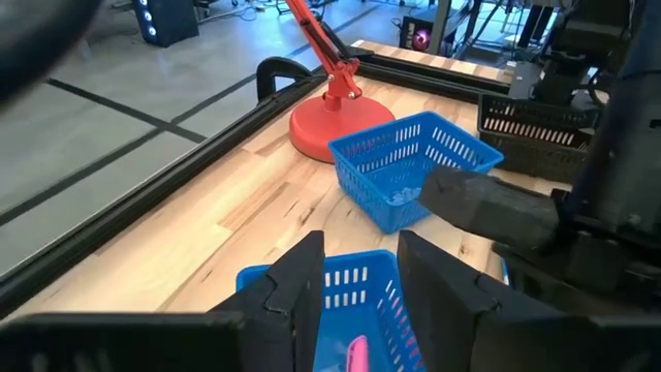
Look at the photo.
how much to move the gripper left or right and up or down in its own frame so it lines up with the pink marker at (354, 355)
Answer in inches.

Move the gripper 0.2 in to the right and 5.2 in down.

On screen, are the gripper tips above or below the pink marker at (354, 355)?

The gripper tips appear above the pink marker at (354, 355) in the photo.

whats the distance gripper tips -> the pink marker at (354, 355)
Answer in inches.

My estimate: 6.2 in.

